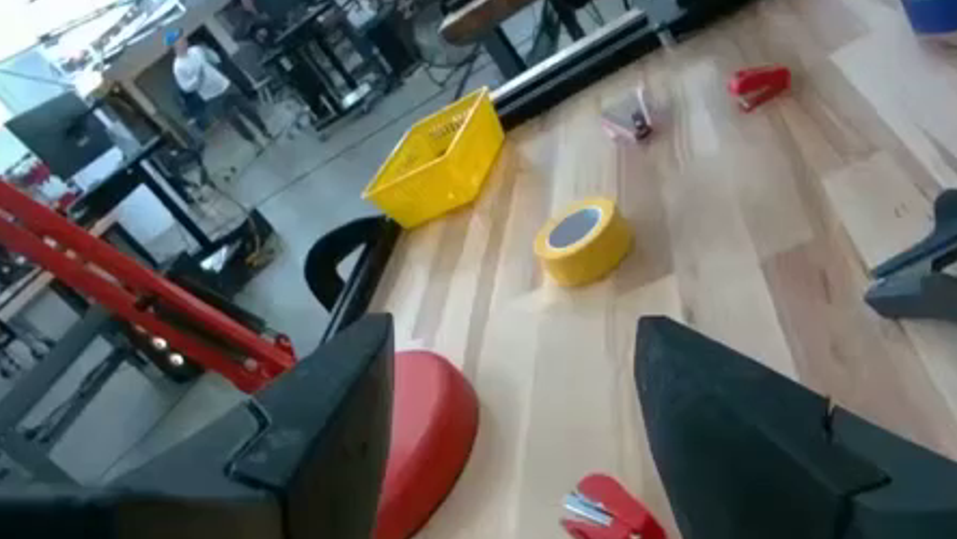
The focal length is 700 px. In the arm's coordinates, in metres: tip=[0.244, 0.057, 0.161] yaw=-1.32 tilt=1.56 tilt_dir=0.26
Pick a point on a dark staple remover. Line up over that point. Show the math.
Dark staple remover: at (945, 281)
Where the gripper would land: below the picture
Gap right in the picture: about 0.107 m
Gap up in the picture: about 0.133 m
Picture right, in the arm's axes = (cos(yaw), sin(yaw)) = (cos(-1.32), sin(-1.32)) = (0.248, -0.969)
Picture up, in the arm's axes = (-sin(yaw), cos(yaw)) = (0.969, 0.248)
Move = gap right * picture right + gap up * picture up = 0.107 * (0.248, -0.969) + 0.133 * (0.969, 0.248) = (0.155, -0.071) m
Target = tip + move = (0.244, 0.057) + (0.155, -0.071) = (0.399, -0.014) m
Length of the move = sqrt(0.155^2 + (-0.071)^2) = 0.170 m
Lined up before the move (within 0.02 m)? 0.170 >= 0.02, so no
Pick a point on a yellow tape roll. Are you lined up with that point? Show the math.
Yellow tape roll: at (585, 236)
Where the gripper would land: below the picture
Gap right in the picture: about -0.004 m
Gap up in the picture: about 0.317 m
Picture right, in the arm's axes = (cos(yaw), sin(yaw)) = (cos(-1.32), sin(-1.32)) = (0.248, -0.969)
Picture up, in the arm's axes = (-sin(yaw), cos(yaw)) = (0.969, 0.248)
Move = gap right * picture right + gap up * picture up = -0.004 * (0.248, -0.969) + 0.317 * (0.969, 0.248) = (0.306, 0.082) m
Target = tip + move = (0.244, 0.057) + (0.306, 0.082) = (0.550, 0.139) m
Length of the move = sqrt(0.306^2 + 0.082^2) = 0.317 m
Lined up (within 0.02 m)? 0.317 >= 0.02, so no
